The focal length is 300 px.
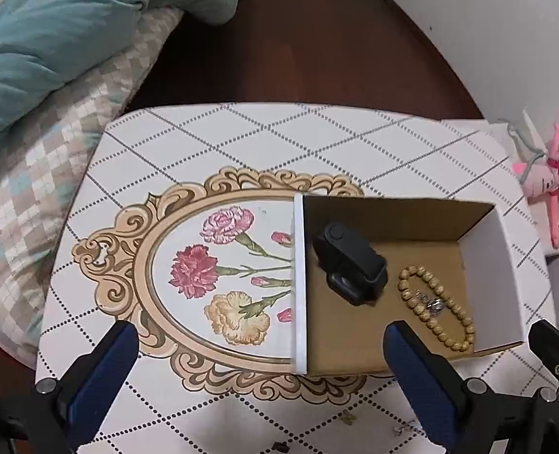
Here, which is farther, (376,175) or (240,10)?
(240,10)

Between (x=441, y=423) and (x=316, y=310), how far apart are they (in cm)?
18.0

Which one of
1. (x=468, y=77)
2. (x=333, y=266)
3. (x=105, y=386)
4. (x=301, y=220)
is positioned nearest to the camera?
(x=105, y=386)

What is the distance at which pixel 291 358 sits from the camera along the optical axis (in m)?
0.221

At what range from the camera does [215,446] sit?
18.6cm

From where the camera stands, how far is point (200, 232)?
10.65 inches

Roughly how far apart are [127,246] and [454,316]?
319mm

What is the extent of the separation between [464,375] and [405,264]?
0.409 feet

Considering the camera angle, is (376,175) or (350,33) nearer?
(376,175)

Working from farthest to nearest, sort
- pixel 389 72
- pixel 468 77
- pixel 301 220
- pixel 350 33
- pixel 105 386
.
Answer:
1. pixel 350 33
2. pixel 389 72
3. pixel 468 77
4. pixel 301 220
5. pixel 105 386

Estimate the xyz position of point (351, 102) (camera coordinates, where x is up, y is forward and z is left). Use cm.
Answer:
(47.2, 103.8, -27.7)

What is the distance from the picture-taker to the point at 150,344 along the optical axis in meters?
0.221

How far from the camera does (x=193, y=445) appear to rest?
18.4cm

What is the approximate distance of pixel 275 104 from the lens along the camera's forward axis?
13.91 inches

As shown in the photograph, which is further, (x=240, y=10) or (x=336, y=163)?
(x=240, y=10)

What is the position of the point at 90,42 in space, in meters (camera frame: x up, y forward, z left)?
(0.281, 0.314, 0.274)

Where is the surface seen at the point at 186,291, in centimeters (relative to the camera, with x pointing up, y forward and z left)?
(-5.5, 24.5, 8.0)

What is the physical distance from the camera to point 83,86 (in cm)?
35.7

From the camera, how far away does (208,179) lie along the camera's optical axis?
298 mm

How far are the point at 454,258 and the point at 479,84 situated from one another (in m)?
1.104

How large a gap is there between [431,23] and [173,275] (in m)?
1.703

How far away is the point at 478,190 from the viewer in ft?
1.003

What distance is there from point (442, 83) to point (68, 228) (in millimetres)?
1514
